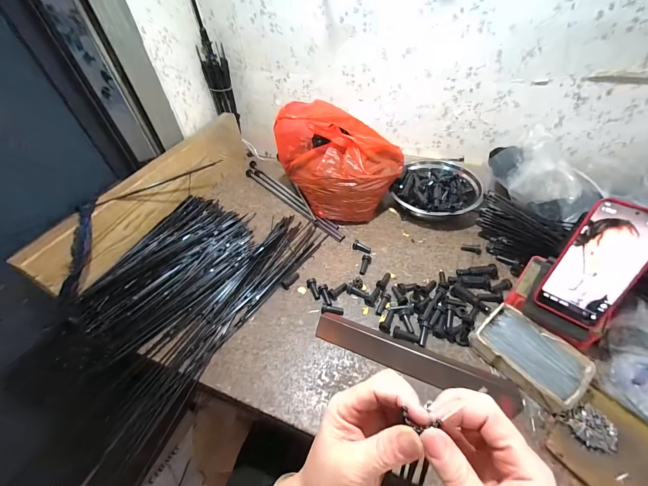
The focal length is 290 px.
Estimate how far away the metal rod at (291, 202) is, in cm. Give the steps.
Endpoints: (248, 168), (344, 238)
True size ~ 29.5 cm
Size in pixels = sqrt((344 - 248)**2 + (238 - 168)**2) = 119 px
Distance from the camera = focal length * true size / size in pixels = 290 * 29.5 / 119 = 71.9 cm
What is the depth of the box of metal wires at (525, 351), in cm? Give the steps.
Endpoints: (482, 322), (583, 397)
True size ~ 17.9 cm
Size in pixels = sqrt((583 - 482)**2 + (397 - 322)**2) = 126 px
Distance from the camera = focal length * true size / size in pixels = 290 * 17.9 / 126 = 41.2 cm
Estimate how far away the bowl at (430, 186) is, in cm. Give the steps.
Endpoints: (389, 189), (483, 189)
True size ~ 21.2 cm
Size in pixels = 483 - 389 = 94 px
Distance from the camera = focal length * true size / size in pixels = 290 * 21.2 / 94 = 65.4 cm
